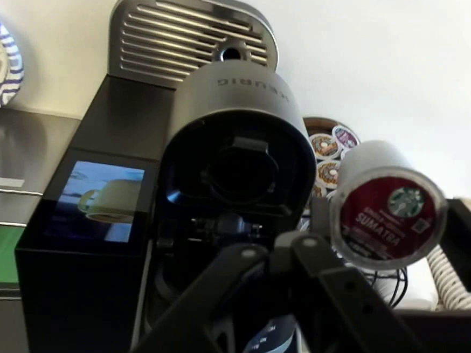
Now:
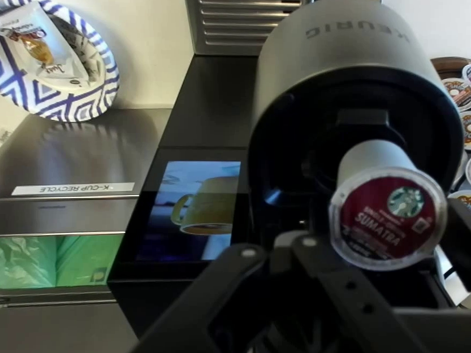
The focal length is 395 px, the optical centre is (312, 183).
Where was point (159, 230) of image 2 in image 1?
[65, 214]
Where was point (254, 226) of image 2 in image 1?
[153, 219]
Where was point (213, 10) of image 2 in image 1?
[133, 42]
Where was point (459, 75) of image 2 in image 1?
[329, 132]
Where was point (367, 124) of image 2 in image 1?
[253, 150]
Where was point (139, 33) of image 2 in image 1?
[52, 44]
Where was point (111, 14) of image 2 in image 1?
[28, 22]
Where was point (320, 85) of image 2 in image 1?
[224, 118]
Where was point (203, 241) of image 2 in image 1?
[106, 227]
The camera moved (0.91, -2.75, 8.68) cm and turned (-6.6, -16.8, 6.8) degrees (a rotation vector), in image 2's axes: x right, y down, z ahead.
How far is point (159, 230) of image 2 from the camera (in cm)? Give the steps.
In image 1: (65, 214)
Lens distortion: small
Without the rotation = (65, 214) rotated by (6.6, 16.8, -6.8) degrees = (207, 186)
Shift in x = 207 - 159 = 48 px
Pixels from centre = 207 - 312 = -105 px
Depth = (focal length * move right - pixels from centre * move ahead) / shift = (395 * 0.91 - (-105) * 8.68) / 48 = (359.45 - (-911.4)) / 48 = 1270.85 / 48 = 26.5 cm
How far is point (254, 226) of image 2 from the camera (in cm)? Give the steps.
In image 1: (153, 219)
Lens distortion: small
Without the rotation = (153, 219) rotated by (6.6, 16.8, -6.8) degrees = (279, 183)
Shift in y = 183 - 226 = -43 px
Pixels from centre = 183 - 183 = 0 px
Depth = (focal length * move down - pixels from centre * move ahead) / shift = (395 * (-2.75) - 0 * 8.68) / (-43) = (-1086.25 - 0) / (-43) = -1086.25 / (-43) = 25.3 cm
